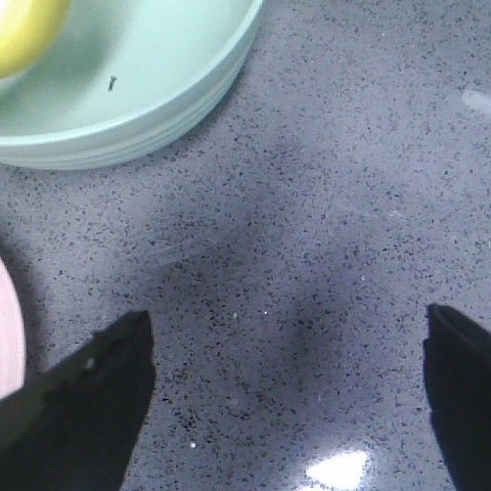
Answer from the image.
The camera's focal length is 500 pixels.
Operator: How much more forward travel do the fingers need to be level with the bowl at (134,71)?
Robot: I'd say 20.8cm.
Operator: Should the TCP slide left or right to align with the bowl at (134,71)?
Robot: Pretty sure it's left.
